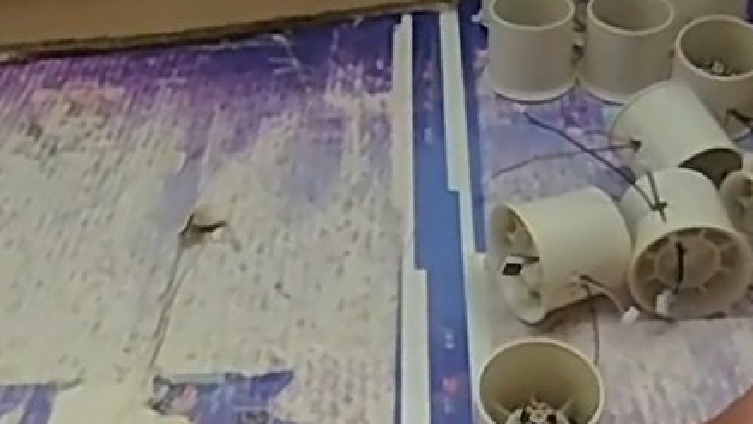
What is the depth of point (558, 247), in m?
0.467
